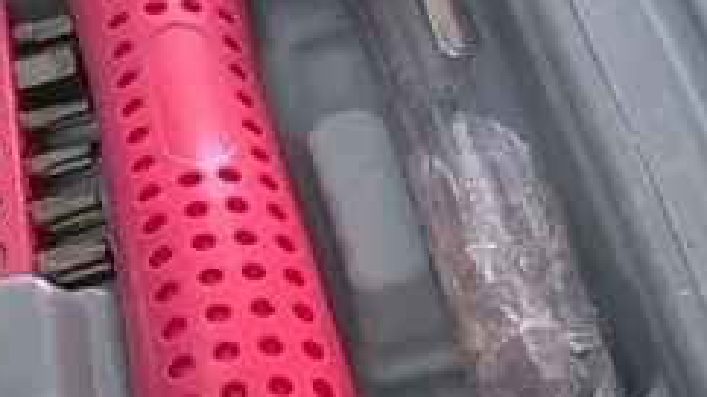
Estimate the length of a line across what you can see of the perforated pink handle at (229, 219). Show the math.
Real span ≈ 2.1 cm
Opposite edges: (114, 241), (295, 207)
Span in pixels = √((295 − 114)² + (241 − 207)²) = 184 px
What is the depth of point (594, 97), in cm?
12.4
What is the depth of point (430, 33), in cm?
14.1
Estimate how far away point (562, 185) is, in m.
0.13
